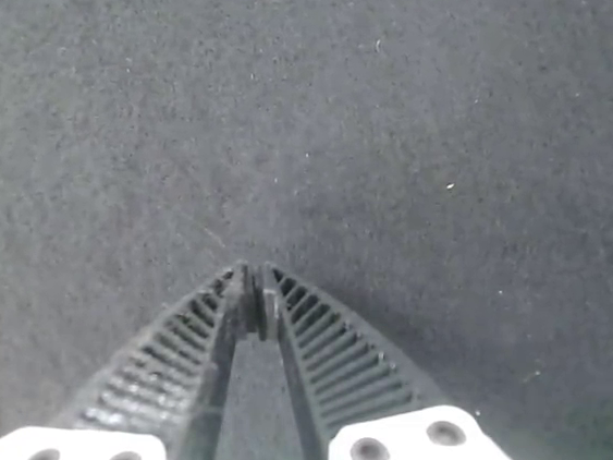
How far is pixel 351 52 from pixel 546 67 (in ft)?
0.190

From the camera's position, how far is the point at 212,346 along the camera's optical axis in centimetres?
9.6

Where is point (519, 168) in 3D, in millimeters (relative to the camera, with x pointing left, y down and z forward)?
(-63, -18, 149)

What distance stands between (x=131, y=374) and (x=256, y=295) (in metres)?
0.044

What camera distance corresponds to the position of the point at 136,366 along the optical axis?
9.0cm

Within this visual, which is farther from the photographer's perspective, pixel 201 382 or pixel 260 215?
pixel 260 215

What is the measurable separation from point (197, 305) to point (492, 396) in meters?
0.093

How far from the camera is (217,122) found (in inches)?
6.13

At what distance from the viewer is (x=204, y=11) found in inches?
6.14

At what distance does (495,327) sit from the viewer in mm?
148

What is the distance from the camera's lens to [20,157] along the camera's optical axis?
0.526ft

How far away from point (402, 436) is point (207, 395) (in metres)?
0.033

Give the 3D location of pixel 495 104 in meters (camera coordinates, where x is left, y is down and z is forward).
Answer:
(-0.057, -0.038, 0.149)

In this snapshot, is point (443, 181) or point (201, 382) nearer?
point (201, 382)

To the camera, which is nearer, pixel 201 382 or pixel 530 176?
pixel 201 382

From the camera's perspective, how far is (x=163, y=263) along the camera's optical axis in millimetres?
157

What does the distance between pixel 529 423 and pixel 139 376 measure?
115mm

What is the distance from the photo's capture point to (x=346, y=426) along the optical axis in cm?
8.0

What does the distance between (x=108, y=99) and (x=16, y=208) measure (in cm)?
4.7

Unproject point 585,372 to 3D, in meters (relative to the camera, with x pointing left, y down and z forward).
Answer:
(-0.080, 0.041, 0.146)

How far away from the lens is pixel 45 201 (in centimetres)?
16.0
